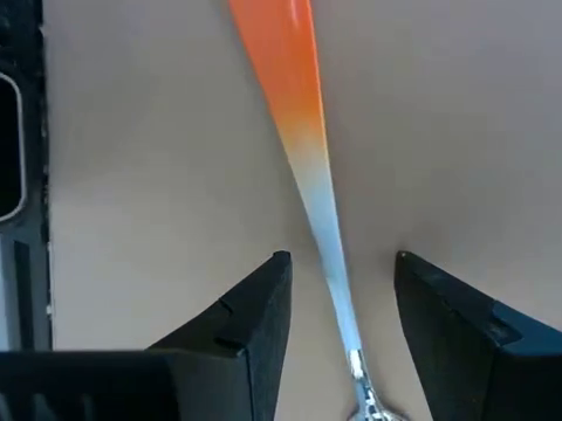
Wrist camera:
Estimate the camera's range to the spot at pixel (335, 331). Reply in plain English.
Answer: The range from the camera to the spot at pixel (335, 331) is 4.5 inches.
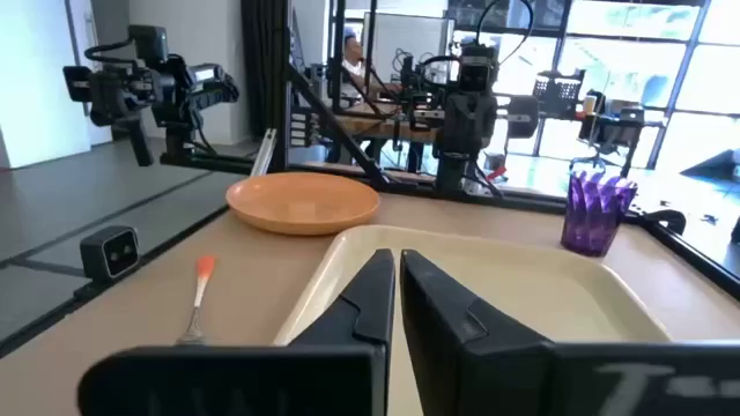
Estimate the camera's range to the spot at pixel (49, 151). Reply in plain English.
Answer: The range from the camera to the spot at pixel (49, 151) is 113.4 inches.
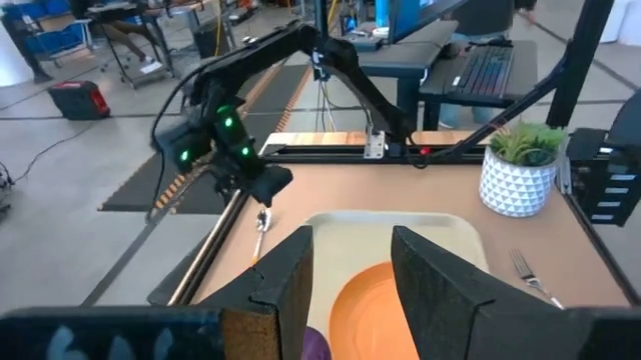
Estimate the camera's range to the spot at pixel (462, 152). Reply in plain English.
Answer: The range from the camera to the spot at pixel (462, 152) is 33.7 inches.
